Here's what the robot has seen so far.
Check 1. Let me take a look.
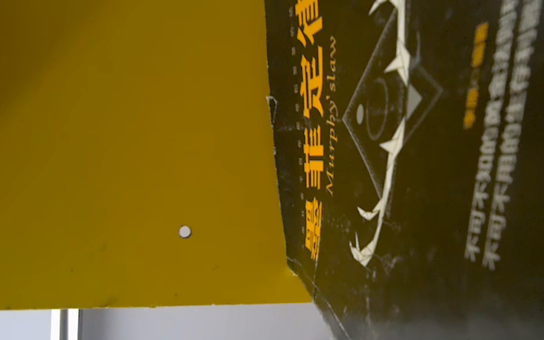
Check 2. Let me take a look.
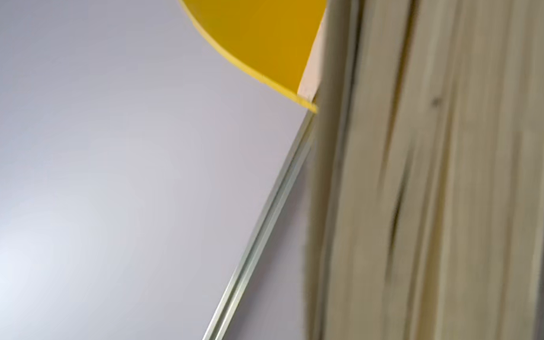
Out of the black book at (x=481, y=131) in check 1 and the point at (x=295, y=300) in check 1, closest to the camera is the black book at (x=481, y=131) in check 1.
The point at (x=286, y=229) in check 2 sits 71.3 cm from the camera.
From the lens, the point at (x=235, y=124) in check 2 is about 71.7 cm away.
